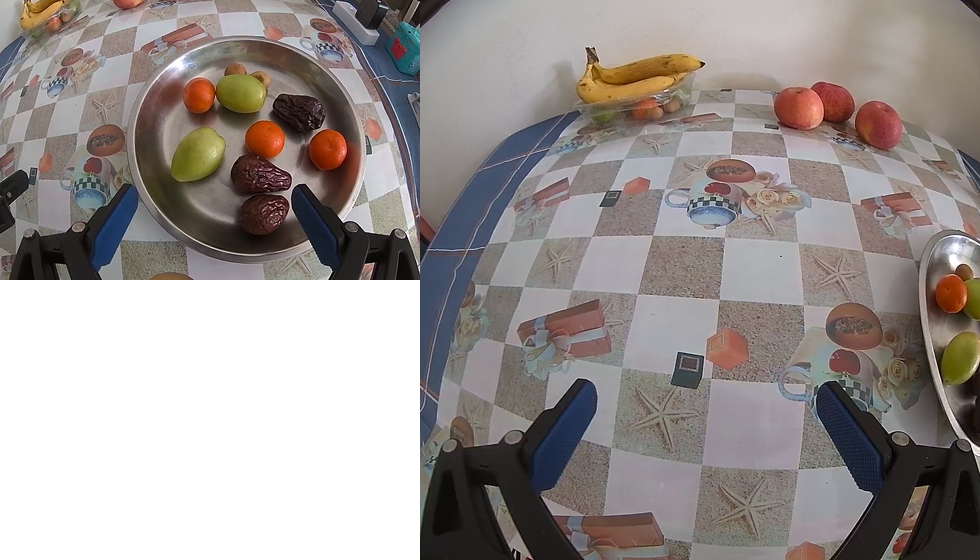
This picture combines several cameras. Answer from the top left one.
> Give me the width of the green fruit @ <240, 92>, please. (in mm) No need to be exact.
I'd put it at 49 mm.
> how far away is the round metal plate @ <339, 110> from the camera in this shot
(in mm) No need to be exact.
The camera is 186 mm from the round metal plate @ <339, 110>.
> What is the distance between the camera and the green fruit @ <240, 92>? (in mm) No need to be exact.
I'd say 183 mm.
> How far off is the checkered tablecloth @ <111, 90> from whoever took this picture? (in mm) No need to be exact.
Approximately 233 mm.
